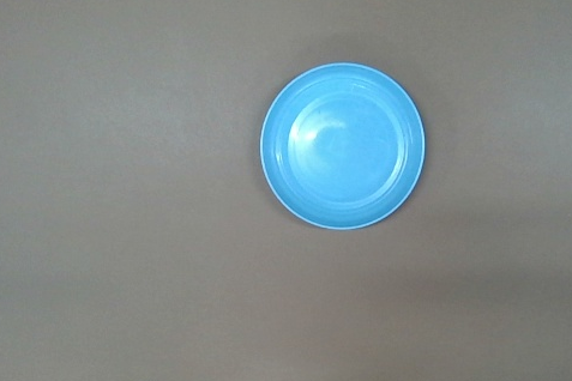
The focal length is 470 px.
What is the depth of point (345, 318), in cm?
62.7
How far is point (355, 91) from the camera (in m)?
0.568
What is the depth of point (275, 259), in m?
0.616
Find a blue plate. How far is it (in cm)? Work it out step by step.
Position in the image: (342, 131)
Opposite edges: (342, 64), (342, 229)
Apparent size = 229 - 64 = 165 px
Actual size ≈ 19.9 cm
Distance from the camera = focal length × actual size / apparent size = 470 × 19.9 / 165 = 56.7 cm
